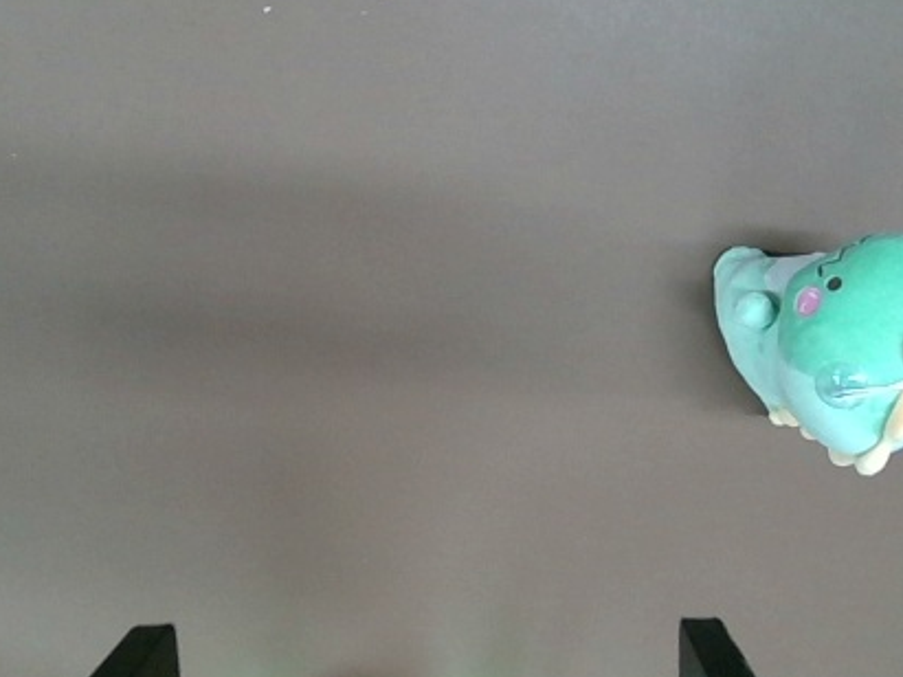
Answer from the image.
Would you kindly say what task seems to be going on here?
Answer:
Possibly reaching for a toy, though it's unclear.
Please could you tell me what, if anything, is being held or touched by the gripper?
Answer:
Nothing that can be seen.
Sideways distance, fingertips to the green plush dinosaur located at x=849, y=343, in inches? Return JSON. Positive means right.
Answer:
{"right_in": 8.0}
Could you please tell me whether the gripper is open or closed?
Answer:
It is open.
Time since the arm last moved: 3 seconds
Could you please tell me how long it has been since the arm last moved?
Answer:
3 seconds
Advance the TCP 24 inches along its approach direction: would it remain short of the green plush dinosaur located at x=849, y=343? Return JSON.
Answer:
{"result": false}
